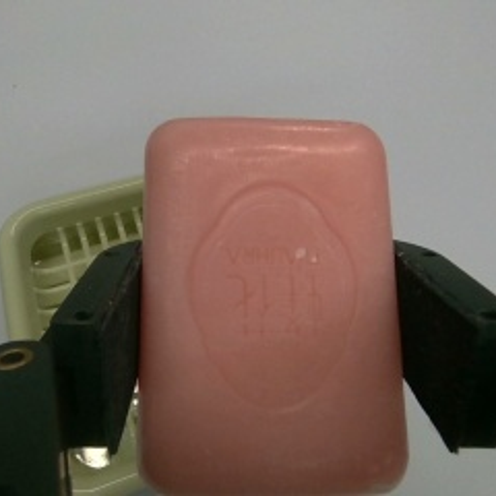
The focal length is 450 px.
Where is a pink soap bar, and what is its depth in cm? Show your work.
Location: (273, 418)
Opposite edges: (143, 305), (395, 305)
Span in the image = 395 - 143 = 252 px
Physical span ≈ 4.7 cm
Distance from the camera = focal length × physical span / span in the image = 450 × 4.7 / 252 = 8.4 cm
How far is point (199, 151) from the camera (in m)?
0.082
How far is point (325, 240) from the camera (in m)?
0.081
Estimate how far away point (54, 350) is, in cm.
6.7
